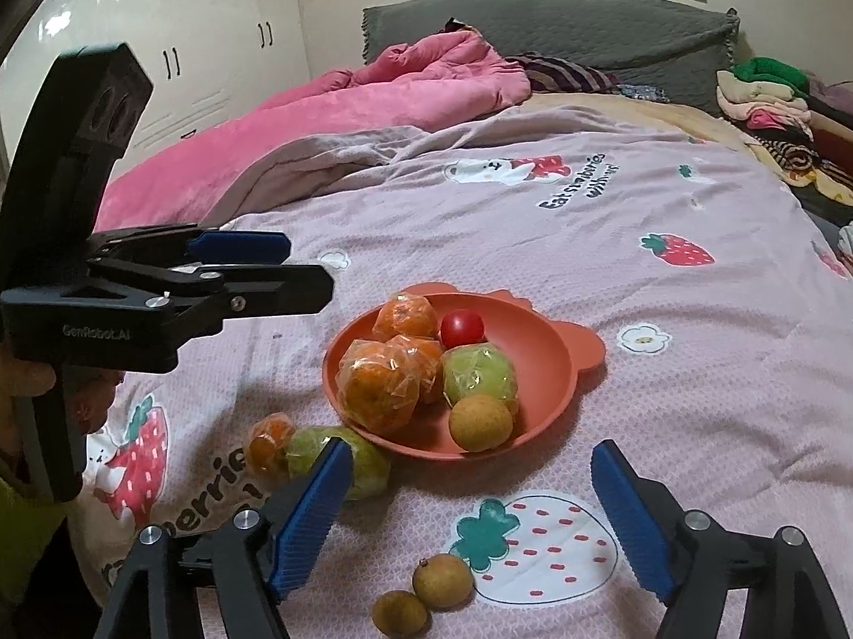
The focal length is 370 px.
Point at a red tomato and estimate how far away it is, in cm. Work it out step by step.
Pixel: (463, 326)
Opposite edges: (439, 332), (483, 323)
Span in pixels = sqrt((483 - 439)**2 + (332 - 323)**2) = 45 px
True span ~ 2.9 cm
Depth = focal length * true span / span in pixels = 370 * 2.9 / 45 = 23.8 cm
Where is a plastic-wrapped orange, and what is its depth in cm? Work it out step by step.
Pixel: (406, 313)
Opposite edges: (377, 318), (436, 315)
Span in pixels = sqrt((436 - 377)**2 + (318 - 315)**2) = 59 px
True span ~ 3.9 cm
Depth = focal length * true span / span in pixels = 370 * 3.9 / 59 = 24.5 cm
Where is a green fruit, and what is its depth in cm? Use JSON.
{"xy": [370, 478], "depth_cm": 16.3}
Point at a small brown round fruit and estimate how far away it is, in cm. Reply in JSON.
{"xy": [443, 584], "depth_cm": 13.0}
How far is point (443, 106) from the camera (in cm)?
64.9
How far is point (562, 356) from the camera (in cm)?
20.7
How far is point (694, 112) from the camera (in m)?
1.14
